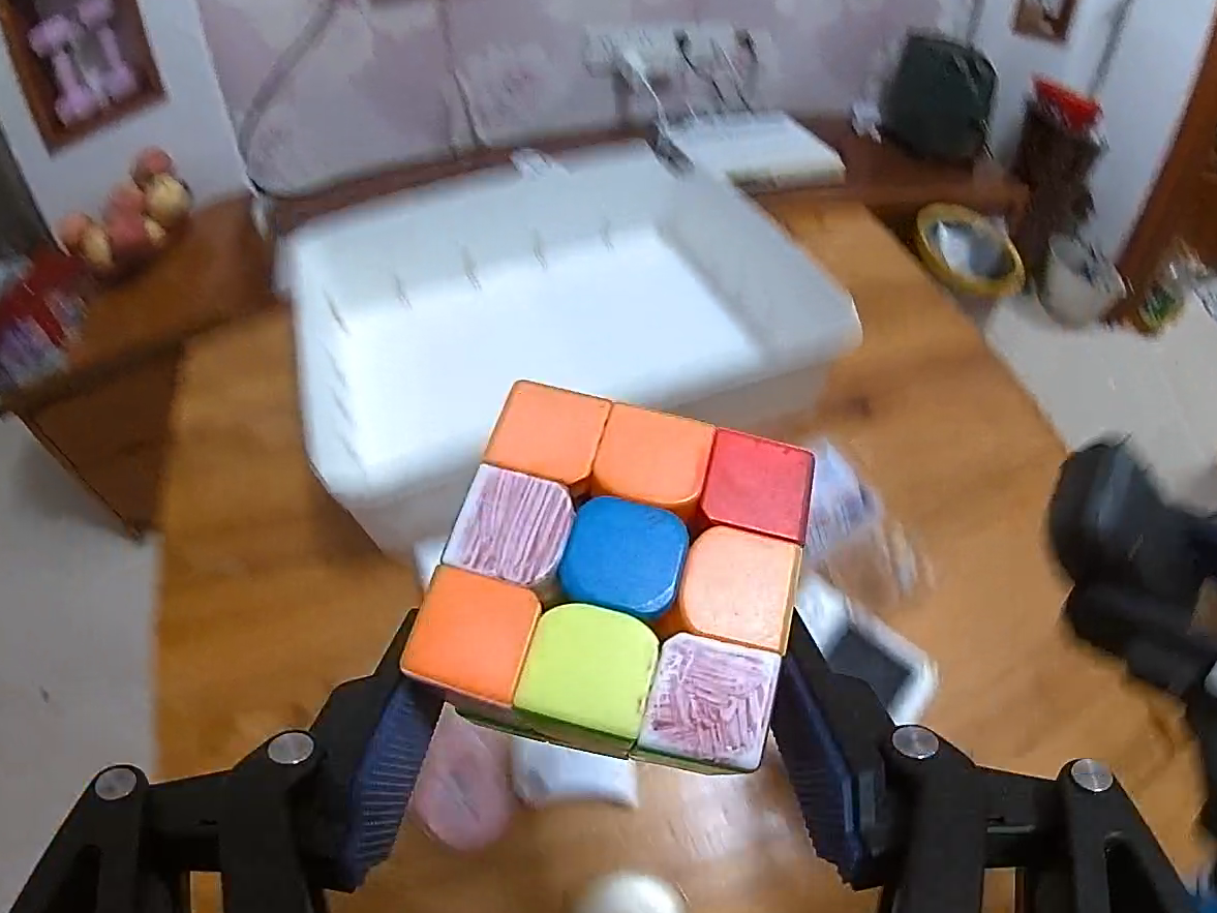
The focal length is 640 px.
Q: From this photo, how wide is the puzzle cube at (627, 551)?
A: 0.018m
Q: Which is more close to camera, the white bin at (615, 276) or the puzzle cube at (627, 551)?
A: The puzzle cube
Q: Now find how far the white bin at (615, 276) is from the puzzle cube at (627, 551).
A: 0.423m
